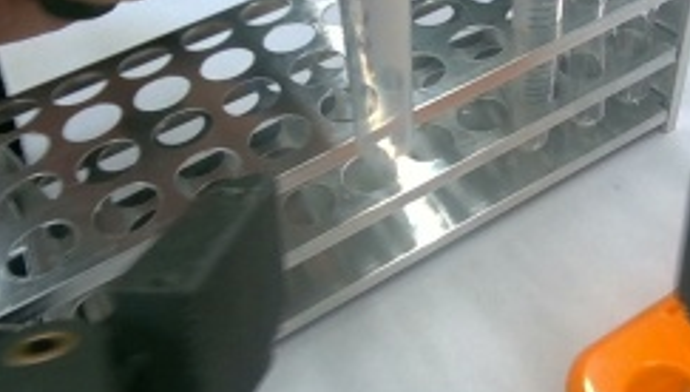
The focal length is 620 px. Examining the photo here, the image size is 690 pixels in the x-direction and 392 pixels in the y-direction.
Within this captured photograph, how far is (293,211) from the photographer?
20.8 cm

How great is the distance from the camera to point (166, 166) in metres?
0.190

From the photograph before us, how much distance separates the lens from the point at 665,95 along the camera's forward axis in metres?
0.237

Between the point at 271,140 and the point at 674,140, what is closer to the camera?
the point at 271,140

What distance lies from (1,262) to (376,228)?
4.48 inches

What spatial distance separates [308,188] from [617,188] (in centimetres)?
12.2

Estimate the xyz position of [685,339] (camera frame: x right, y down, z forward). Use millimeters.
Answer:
(82, 34, 137)

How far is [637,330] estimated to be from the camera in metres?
0.141

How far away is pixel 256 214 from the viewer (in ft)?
0.309

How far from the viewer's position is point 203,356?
7.4 cm

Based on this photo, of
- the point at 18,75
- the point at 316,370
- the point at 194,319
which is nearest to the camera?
the point at 194,319

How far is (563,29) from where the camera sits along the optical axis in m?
0.193

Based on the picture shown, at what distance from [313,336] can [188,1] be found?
26.4 centimetres

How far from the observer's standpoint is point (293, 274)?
0.223m

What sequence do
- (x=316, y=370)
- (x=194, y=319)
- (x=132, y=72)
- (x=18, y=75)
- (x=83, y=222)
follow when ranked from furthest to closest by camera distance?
(x=18, y=75) > (x=132, y=72) > (x=316, y=370) > (x=83, y=222) > (x=194, y=319)

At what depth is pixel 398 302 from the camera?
222mm

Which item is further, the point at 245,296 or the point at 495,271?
the point at 495,271

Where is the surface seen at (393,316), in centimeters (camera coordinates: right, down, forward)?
(1.8, 4.3, 21.9)

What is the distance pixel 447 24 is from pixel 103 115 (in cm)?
11.8

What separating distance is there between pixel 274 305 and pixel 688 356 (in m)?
0.100

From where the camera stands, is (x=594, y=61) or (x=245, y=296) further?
(x=594, y=61)

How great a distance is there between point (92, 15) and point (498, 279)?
6.37 inches

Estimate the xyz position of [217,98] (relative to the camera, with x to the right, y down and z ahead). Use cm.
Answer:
(-4.0, -3.1, 20.7)
